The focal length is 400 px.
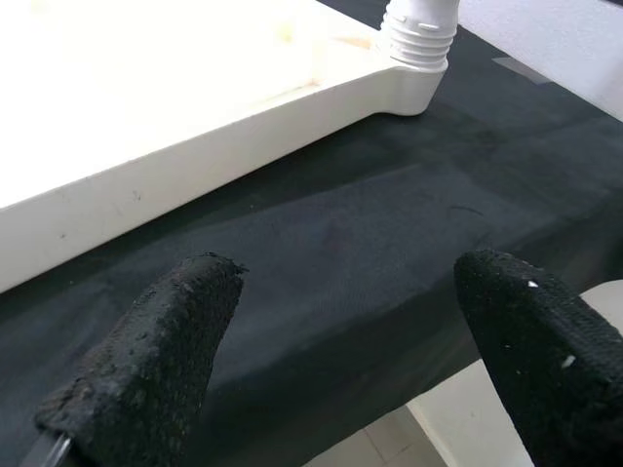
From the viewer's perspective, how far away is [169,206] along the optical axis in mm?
196

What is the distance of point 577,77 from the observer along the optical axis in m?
0.404

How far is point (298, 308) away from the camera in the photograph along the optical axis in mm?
171

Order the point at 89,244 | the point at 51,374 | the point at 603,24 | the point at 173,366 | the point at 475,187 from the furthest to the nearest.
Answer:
the point at 603,24 → the point at 475,187 → the point at 89,244 → the point at 51,374 → the point at 173,366

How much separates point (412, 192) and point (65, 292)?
0.184 m

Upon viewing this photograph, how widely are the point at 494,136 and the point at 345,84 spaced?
0.138 m

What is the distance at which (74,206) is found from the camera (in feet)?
0.526

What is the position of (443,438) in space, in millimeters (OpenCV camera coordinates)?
(253, 395, 757)

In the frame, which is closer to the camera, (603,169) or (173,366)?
(173,366)

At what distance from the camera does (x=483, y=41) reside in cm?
47.1

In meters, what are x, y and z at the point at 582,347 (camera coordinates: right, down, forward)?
(0.042, 0.018, 0.061)

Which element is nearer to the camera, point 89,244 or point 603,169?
point 89,244

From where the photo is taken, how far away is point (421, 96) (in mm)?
293

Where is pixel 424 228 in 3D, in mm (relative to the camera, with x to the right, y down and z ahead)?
(62, -3, 217)

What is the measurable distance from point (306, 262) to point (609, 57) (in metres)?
0.394

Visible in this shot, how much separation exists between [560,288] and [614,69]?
427 millimetres

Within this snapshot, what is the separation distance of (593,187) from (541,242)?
0.283 ft

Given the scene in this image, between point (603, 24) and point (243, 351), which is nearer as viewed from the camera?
point (243, 351)

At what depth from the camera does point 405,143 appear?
27.3cm

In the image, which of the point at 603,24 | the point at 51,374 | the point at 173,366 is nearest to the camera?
the point at 173,366

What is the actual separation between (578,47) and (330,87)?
0.323 m

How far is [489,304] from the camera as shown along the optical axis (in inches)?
3.38

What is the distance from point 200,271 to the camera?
0.278 ft
